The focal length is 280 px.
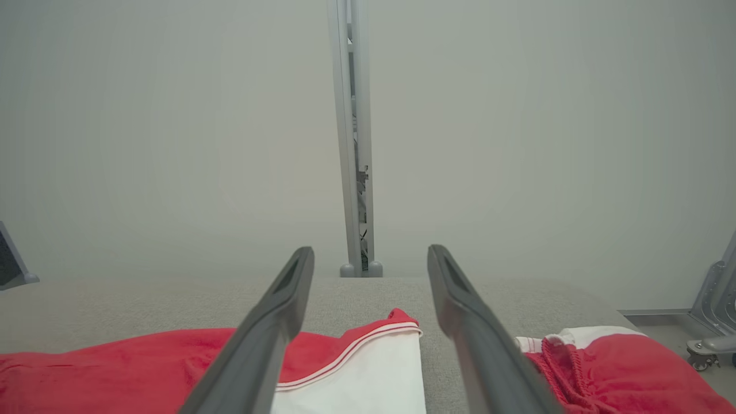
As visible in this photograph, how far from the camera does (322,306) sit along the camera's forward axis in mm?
390

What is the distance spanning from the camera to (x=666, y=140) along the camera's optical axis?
615 millimetres

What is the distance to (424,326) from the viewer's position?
344 mm

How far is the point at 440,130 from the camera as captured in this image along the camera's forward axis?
0.645 metres

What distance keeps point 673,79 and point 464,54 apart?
1.495 feet

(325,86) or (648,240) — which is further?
(648,240)

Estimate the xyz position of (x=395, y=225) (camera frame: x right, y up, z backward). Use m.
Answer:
(0.074, 0.012, -0.741)

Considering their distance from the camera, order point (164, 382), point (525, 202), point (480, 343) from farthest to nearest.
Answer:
1. point (525, 202)
2. point (164, 382)
3. point (480, 343)

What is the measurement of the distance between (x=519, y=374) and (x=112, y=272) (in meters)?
1.083

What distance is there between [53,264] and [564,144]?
1.434m

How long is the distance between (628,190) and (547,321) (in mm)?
551

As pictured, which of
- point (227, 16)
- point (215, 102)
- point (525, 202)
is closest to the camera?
point (227, 16)

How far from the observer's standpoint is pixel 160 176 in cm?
70.3

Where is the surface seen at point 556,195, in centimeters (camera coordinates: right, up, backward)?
(45.9, 8.4, -68.1)

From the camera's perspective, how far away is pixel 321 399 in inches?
8.04

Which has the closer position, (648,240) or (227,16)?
(227,16)

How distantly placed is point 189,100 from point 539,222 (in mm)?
883

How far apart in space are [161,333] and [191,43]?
599 mm

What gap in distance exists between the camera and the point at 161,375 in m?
0.253

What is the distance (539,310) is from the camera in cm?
37.6

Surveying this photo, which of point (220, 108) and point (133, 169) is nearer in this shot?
point (220, 108)

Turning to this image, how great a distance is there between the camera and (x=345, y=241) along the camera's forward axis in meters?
0.753

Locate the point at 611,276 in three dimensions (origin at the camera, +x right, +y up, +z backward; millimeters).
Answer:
(665, -127, -753)
